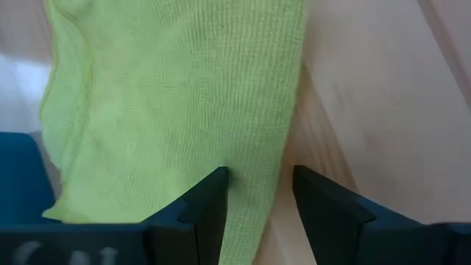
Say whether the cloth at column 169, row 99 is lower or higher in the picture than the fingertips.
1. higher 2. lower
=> 1
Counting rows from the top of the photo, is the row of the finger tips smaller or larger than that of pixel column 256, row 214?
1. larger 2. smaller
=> 2
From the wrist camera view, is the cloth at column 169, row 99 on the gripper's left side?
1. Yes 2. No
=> 1
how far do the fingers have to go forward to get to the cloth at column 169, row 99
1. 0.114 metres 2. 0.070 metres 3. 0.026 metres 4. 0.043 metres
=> 3
